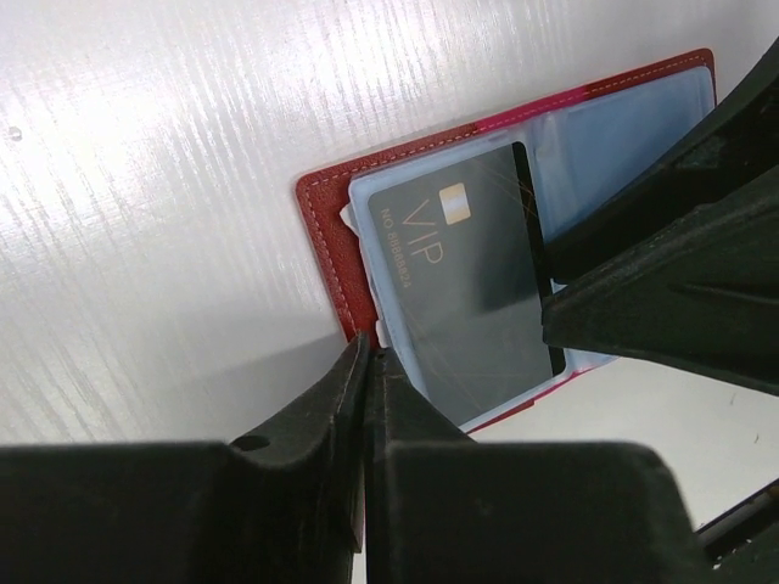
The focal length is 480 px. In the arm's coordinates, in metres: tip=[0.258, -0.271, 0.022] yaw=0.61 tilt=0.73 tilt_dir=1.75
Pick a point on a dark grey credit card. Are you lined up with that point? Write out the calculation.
Dark grey credit card: at (458, 228)
Where the gripper would land if lowered straight down: (366, 351)
Offset right in the picture: about 0.030 m
Offset up in the picture: about 0.039 m
Picture right, in the arm's axes = (cos(yaw), sin(yaw)) = (cos(0.61), sin(0.61)) = (0.820, 0.573)
Picture up, in the arm's axes = (-sin(yaw), cos(yaw)) = (-0.573, 0.820)
Move = offset right * picture right + offset up * picture up = 0.030 * (0.820, 0.573) + 0.039 * (-0.573, 0.820) = (0.002, 0.049) m
Goal = tip + move = (0.258, -0.271) + (0.002, 0.049) = (0.260, -0.222) m
Distance to move = sqrt(0.002^2 + 0.049^2) = 0.049 m
Lined up (within 0.02 m)? 0.049 >= 0.02, so no
